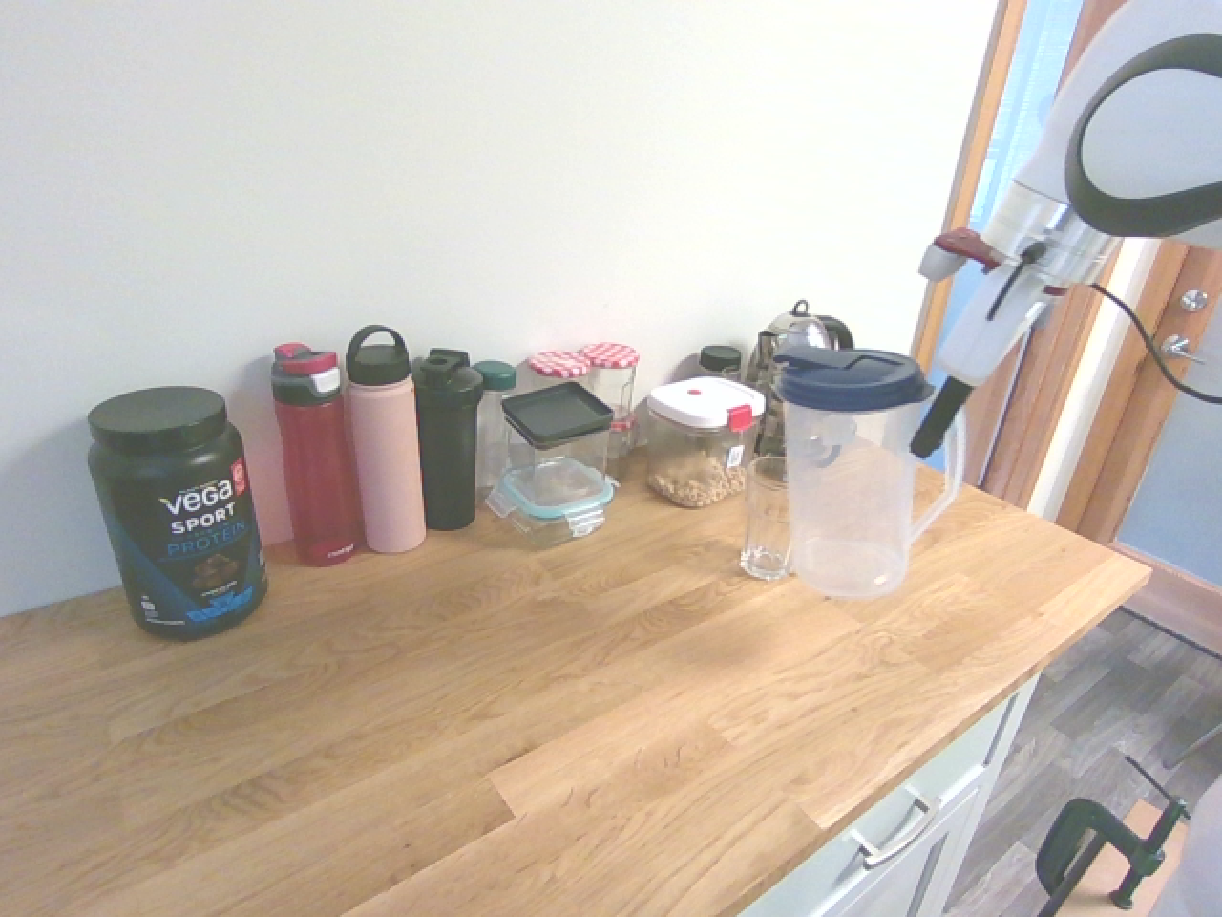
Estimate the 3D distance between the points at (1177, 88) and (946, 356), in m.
0.197
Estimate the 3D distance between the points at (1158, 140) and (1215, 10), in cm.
14.5
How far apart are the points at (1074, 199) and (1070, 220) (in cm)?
9.5
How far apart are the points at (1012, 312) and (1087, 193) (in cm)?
9.9
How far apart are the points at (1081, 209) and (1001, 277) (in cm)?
8.2
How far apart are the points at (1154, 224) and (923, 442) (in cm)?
27.3
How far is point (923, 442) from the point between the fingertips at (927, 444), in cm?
1.2
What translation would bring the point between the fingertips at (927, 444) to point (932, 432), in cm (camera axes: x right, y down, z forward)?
-0.3, -0.9, -1.9
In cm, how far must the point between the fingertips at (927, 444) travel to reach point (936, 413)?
3.9
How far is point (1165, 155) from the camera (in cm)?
37.3
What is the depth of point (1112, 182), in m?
0.395
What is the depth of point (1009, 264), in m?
0.526
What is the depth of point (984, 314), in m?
0.504
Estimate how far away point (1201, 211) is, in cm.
37.3
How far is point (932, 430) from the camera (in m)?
0.632
